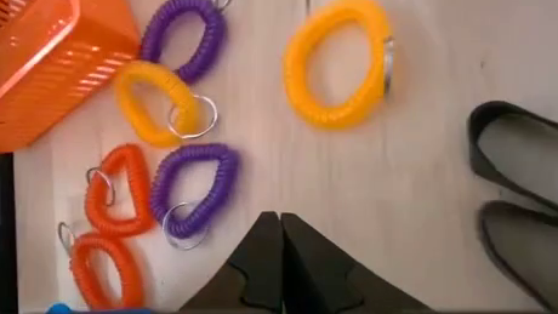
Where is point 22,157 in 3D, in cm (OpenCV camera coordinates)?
(-17.7, 0.0, 25.6)

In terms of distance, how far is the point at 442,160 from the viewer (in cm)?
15.3

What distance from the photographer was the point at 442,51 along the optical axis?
0.155 m

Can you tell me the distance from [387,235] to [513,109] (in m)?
0.063

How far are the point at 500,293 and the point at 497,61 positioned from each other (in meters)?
0.082

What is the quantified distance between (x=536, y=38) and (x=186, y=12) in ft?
0.508

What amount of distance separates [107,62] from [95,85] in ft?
0.083

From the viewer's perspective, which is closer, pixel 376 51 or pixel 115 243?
pixel 376 51

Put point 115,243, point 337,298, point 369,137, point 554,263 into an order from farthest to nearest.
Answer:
1. point 115,243
2. point 369,137
3. point 554,263
4. point 337,298

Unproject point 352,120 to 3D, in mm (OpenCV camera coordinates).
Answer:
(29, -15, 161)

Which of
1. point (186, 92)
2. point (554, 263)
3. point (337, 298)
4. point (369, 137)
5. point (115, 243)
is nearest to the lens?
point (337, 298)

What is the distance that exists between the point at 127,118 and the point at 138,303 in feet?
0.327

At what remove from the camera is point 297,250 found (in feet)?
0.268

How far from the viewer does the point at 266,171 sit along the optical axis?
0.181m

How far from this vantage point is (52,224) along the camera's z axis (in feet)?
0.783

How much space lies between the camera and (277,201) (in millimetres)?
178

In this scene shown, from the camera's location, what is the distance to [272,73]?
184mm

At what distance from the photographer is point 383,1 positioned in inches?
6.51

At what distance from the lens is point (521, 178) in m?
0.142

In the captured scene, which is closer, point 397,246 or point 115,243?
point 397,246

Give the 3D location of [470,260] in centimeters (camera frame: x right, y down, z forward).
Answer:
(6.9, 3.7, 14.7)

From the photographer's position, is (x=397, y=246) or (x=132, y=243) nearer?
(x=397, y=246)

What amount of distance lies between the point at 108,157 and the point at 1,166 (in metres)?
0.113
